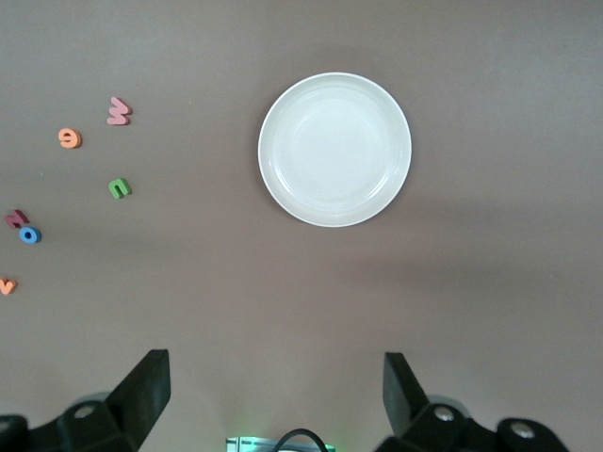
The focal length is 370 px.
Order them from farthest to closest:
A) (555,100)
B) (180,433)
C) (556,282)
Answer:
(180,433), (556,282), (555,100)

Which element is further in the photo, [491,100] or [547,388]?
[547,388]

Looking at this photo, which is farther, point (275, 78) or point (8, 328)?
point (8, 328)

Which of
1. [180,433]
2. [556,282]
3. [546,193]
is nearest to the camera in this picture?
[546,193]

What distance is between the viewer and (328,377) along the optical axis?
0.605 meters

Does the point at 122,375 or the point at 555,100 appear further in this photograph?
the point at 122,375

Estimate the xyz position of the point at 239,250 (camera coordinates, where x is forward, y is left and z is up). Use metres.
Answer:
(0.542, 0.095, -0.035)

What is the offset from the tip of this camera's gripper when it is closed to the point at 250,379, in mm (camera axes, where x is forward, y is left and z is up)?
(447, 80, -197)

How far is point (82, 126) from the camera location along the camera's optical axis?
0.492 metres

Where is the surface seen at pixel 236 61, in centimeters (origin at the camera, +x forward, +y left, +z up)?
(46.3, 8.7, 21.2)

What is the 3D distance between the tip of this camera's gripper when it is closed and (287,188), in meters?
0.355

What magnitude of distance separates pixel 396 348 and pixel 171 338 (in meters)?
0.365

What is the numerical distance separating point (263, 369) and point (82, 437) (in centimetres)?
54.0

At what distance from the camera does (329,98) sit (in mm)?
467

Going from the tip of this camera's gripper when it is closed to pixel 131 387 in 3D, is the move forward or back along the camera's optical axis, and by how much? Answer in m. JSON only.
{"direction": "back", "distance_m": 0.045}

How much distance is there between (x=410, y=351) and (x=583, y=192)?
341mm

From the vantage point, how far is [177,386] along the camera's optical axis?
2.035 feet

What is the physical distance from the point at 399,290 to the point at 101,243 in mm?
456

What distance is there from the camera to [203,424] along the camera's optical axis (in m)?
0.644

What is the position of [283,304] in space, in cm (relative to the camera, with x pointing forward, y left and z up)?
(56.7, 3.2, -12.0)

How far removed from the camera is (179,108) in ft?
1.582

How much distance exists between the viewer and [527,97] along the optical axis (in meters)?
0.468

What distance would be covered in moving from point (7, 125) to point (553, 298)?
826 mm

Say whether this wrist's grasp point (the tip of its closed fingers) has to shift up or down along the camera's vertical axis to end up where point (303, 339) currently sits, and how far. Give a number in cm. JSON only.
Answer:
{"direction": "down", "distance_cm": 12.0}

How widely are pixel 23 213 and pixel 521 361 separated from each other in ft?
2.636

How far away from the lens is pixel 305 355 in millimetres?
594

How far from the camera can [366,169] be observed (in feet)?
1.628
